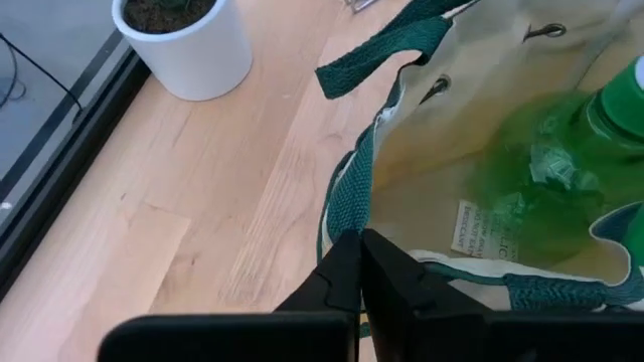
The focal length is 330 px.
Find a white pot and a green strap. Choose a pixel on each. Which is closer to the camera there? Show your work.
White pot: pixel (197, 58), depth: about 26.0 cm
Green strap: pixel (417, 29), depth: about 12.0 cm
Depths: 12.0 < 26.0
Answer: green strap
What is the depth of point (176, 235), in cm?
25.2
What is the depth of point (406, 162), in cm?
15.0
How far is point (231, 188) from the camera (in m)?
0.265
